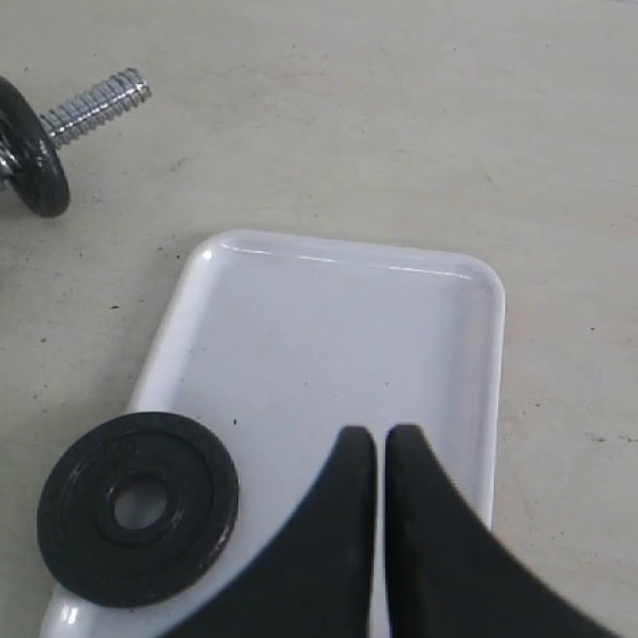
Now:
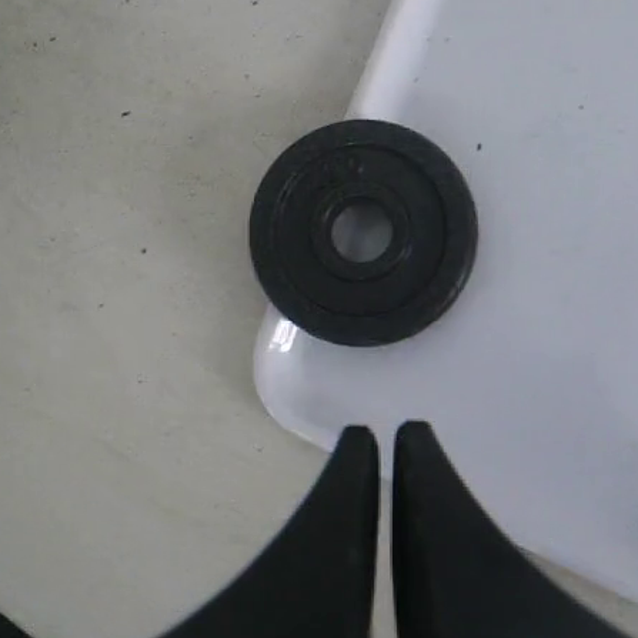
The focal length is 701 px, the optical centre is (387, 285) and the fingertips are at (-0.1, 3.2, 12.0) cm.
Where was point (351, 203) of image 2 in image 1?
[131, 480]
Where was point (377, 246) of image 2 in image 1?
[154, 512]
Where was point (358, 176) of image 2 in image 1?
[136, 457]
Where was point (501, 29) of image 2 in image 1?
[243, 337]
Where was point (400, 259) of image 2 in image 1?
[175, 518]
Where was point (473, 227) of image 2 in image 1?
[234, 482]
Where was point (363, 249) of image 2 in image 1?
[142, 517]
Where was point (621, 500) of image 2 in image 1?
out of view
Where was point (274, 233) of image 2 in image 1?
[61, 517]
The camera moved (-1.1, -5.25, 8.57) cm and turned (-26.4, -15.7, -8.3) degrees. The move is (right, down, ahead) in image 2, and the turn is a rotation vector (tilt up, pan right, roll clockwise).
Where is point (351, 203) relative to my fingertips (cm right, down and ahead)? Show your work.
In image 1: (131, 480)
Lens distortion: small
With the camera's turn undone = (131, 480) rotated by (26.4, 15.7, 8.3) degrees = (337, 125)
Disparity in y = 125 - 203 = -78 px
Pixels from centre = 125 - 285 = -160 px
Depth = (focal length * move down - pixels from centre * move ahead) / disparity = (701 * (-5.25) - (-160) * 8.57) / (-78) = (-3680.25 - (-1371.2)) / (-78) = -2309.05 / (-78) = 29.6 cm
Right of the camera = (x - centre x) * depth / focal length = (351 - 387) * 29.6 / 701 = -1.5 cm
Down from the camera = (y - centre y) * depth / focal length = (203 - 285) * 29.6 / 701 = -3.5 cm
From the fingertips = (right, down, depth) - fingertips = (-1.5, -3.5, 29.6) - (-0.1, 3.2, 12.0) = (-1.4, -6.7, 17.6) cm
Would the fingertips close on that exact spot? no
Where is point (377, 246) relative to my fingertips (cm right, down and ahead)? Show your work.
In image 1: (154, 512)
Lens distortion: small
With the camera's turn undone = (154, 512) rotated by (26.4, 15.7, 8.3) degrees = (355, 157)
Disparity in y = 157 - 246 = -89 px
Pixels from centre = 157 - 285 = -128 px
Depth = (focal length * move down - pixels from centre * move ahead) / disparity = (701 * (-5.25) - (-128) * 8.57) / (-89) = (-3680.25 - (-1096.96)) / (-89) = -2583.29 / (-89) = 29.0 cm
Right of the camera = (x - centre x) * depth / focal length = (377 - 387) * 29.0 / 701 = -0.4 cm
Down from the camera = (y - centre y) * depth / focal length = (246 - 285) * 29.0 / 701 = -1.6 cm
From the fingertips = (right, down, depth) - fingertips = (-0.4, -1.6, 29.0) - (-0.1, 3.2, 12.0) = (-0.3, -4.8, 17.0) cm
Would the fingertips close on that exact spot? no
